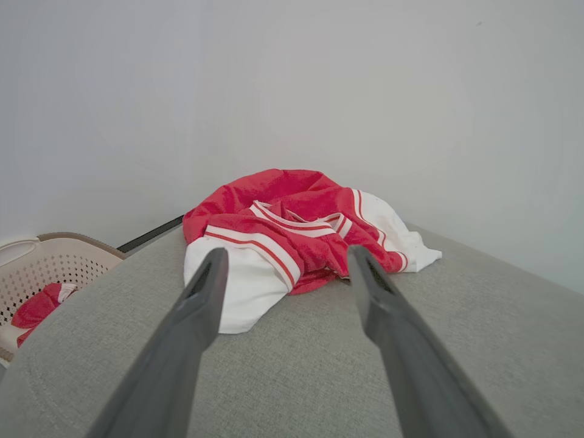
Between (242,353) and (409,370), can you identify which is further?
(242,353)

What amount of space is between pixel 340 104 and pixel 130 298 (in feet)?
1.77

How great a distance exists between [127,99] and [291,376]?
68.8 cm

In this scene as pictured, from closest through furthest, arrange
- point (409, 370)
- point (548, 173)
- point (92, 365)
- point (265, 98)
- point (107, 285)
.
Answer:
point (409, 370), point (92, 365), point (107, 285), point (548, 173), point (265, 98)

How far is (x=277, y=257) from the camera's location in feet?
0.89

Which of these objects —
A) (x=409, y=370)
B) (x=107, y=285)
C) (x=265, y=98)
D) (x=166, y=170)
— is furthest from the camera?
(x=166, y=170)

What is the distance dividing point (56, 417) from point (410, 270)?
364mm

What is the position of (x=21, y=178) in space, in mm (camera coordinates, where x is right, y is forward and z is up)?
(-507, 544, 76)

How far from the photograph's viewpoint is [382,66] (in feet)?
1.88

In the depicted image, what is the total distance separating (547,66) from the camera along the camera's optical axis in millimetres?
480

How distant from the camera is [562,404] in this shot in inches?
10.18

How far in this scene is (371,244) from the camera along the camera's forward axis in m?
0.34

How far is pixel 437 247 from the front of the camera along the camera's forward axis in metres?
0.45

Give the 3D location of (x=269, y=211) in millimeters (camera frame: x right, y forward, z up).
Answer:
(-26, 346, 9)

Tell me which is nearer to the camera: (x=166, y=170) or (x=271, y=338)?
(x=271, y=338)

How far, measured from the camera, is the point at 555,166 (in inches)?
21.18

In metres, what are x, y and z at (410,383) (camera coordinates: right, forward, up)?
(0.024, 0.061, -0.033)

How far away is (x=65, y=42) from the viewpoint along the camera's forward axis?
20.13 inches

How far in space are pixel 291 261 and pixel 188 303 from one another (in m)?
0.20

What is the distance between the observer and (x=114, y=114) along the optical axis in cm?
65.4

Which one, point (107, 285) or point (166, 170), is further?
point (166, 170)

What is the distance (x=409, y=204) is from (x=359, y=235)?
37.6 cm

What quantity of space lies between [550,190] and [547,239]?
0.10 m
